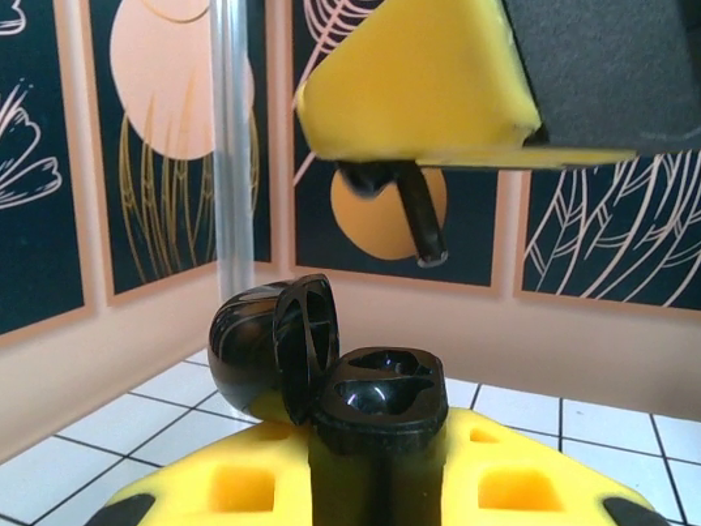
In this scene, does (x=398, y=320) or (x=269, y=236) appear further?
(x=269, y=236)

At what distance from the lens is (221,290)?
2.797 ft

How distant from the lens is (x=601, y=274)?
2.152 ft

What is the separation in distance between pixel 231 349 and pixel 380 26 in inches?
2.21

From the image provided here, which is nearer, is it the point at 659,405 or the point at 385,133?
the point at 385,133

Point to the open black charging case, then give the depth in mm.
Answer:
[376,420], 71 mm

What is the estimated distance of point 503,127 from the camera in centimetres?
7.9

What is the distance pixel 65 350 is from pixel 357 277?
1.293 ft

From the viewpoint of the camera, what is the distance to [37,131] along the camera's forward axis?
53.6 centimetres

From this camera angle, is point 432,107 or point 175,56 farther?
point 175,56

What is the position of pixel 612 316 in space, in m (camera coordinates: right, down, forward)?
(0.343, 0.070, 0.661)

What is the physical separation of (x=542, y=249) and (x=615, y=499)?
2.159 feet

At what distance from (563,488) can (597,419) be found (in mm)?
597

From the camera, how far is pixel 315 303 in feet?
0.31

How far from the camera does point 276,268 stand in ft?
2.77

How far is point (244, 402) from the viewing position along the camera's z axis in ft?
0.25

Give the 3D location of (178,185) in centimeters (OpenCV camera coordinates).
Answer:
(-24.4, -10.9, 73.8)

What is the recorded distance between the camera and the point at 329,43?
2.395 feet
